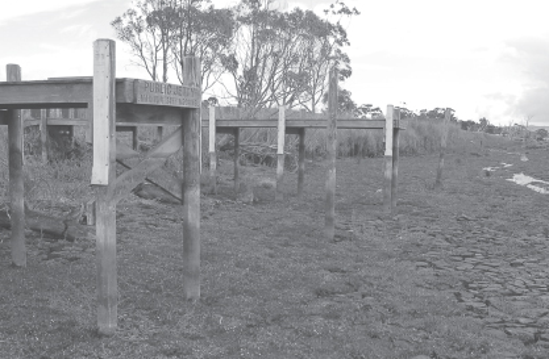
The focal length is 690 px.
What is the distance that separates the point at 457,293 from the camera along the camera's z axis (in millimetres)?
9195

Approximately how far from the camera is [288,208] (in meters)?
17.5

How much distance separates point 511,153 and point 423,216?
1485 inches

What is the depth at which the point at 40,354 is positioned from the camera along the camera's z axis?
631cm

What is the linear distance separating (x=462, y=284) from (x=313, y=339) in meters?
3.56

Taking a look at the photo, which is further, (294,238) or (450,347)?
(294,238)

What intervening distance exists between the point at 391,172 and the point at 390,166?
0.56 ft

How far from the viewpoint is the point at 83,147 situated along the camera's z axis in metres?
21.5

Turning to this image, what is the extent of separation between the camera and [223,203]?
17.7m

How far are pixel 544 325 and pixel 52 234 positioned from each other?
7839 mm

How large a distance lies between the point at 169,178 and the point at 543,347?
438cm

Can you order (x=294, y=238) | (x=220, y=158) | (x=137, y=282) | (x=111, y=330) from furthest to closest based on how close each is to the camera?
(x=220, y=158)
(x=294, y=238)
(x=137, y=282)
(x=111, y=330)

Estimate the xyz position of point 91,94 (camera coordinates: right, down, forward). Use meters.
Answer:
(-1.72, -0.80, 6.55)

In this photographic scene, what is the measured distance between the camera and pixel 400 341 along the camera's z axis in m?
7.12

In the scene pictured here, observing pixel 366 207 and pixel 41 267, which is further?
pixel 366 207

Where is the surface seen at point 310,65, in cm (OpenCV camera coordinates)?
(231, -741, 4528)

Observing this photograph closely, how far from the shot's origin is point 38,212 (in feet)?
39.4

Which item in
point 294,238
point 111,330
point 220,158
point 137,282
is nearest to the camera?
point 111,330

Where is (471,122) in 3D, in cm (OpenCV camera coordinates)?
(2276, -651, 8010)

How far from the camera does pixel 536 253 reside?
12.2m

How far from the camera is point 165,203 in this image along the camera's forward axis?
16.6 meters

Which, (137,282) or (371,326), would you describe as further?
(137,282)

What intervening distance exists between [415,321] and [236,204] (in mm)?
10219
